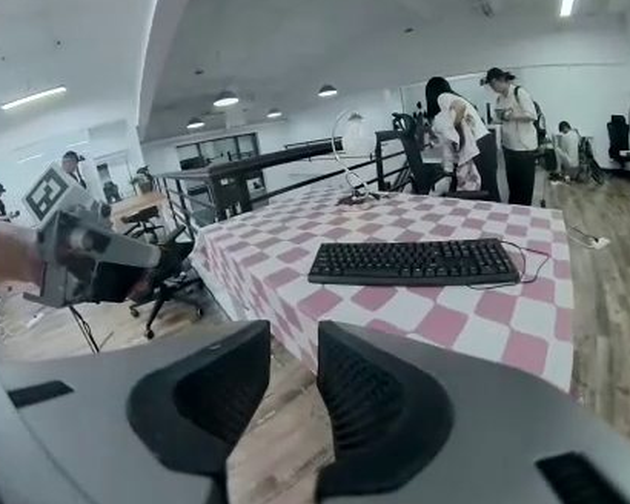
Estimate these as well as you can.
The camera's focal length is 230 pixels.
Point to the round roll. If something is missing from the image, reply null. null
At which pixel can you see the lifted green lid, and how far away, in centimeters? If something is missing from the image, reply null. null
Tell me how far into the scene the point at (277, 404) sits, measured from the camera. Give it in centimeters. The point at (277, 404) sits about 107.6 cm away.
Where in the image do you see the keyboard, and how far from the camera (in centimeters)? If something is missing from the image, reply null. (415, 261), 50.4 cm
